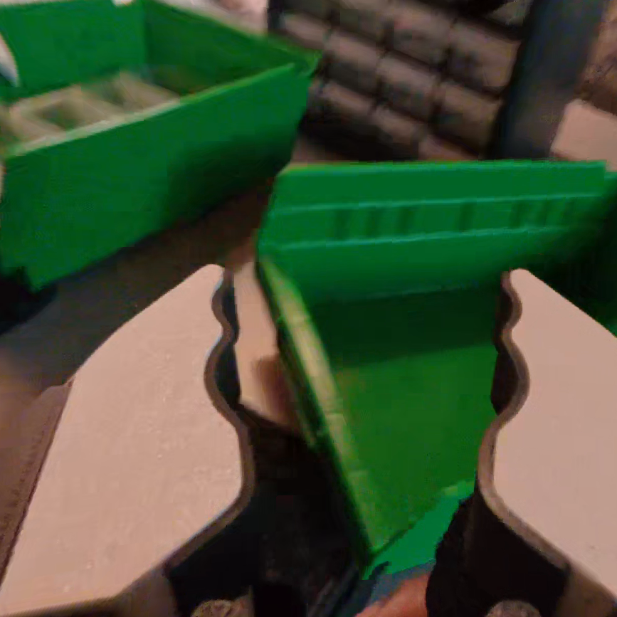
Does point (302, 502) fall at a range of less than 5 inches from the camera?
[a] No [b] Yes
[a]

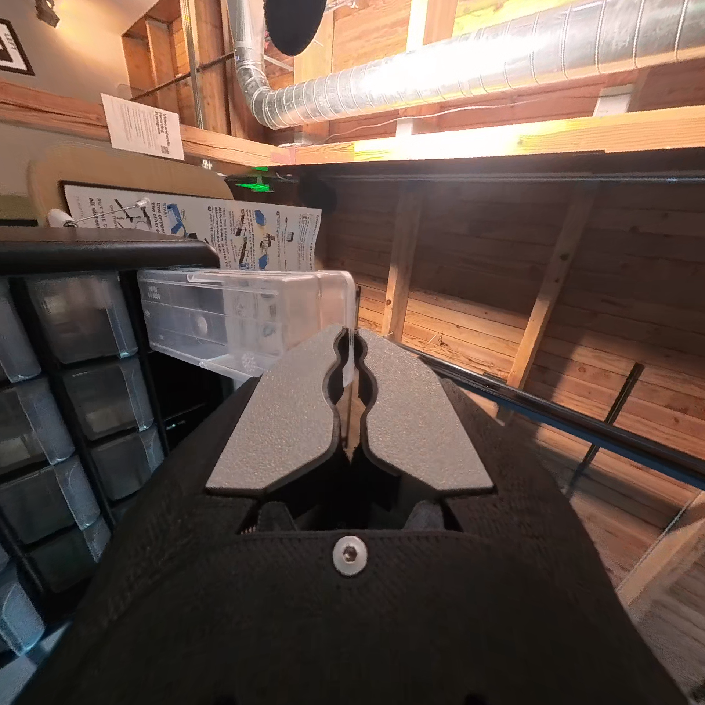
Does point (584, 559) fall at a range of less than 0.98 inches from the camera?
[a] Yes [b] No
[b]

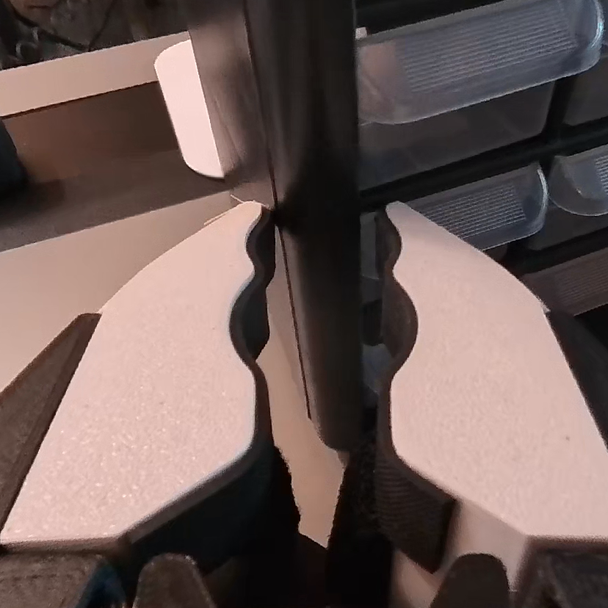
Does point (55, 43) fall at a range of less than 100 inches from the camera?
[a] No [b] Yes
[b]

